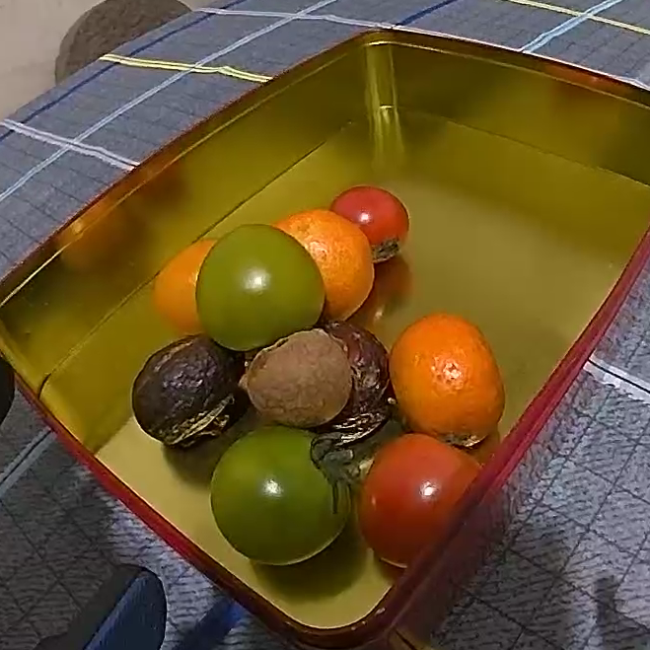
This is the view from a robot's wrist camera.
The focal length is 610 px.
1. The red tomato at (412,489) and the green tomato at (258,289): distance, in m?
Roughly 0.068 meters.
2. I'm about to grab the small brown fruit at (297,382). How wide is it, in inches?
That'd be about 1.0 inches.
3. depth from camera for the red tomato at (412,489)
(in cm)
Estimated at 14.6 centimeters.
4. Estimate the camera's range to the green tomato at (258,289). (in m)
It's 0.160 meters away.
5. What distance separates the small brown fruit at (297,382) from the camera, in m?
That's 0.150 meters.
